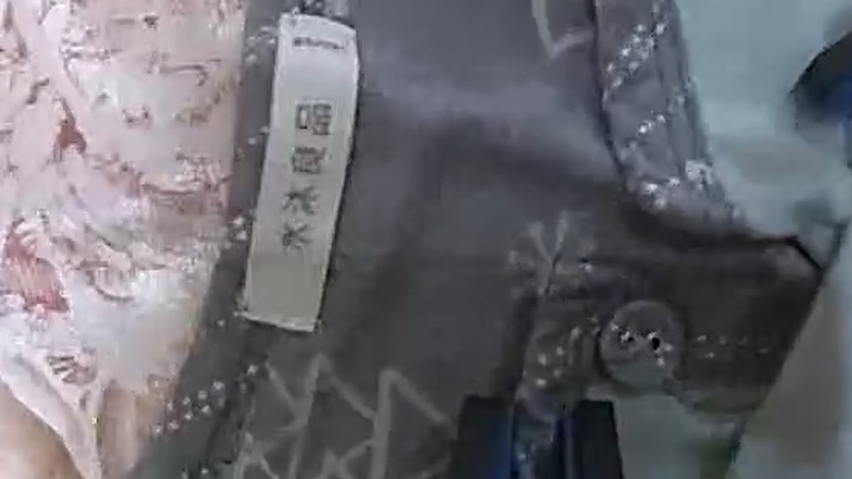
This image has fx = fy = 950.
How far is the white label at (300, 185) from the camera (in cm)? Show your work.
True size ≈ 4.7 cm
Edge pixels: (281, 331), (324, 16)
Size in the image = sqrt((324 - 281)^2 + (331 - 16)^2) = 318 px
Distance from the camera = focal length * true size / size in the image = 950 * 4.7 / 318 = 14.0 cm
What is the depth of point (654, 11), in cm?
14.5
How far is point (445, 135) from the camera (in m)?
0.136
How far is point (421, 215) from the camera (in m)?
0.135
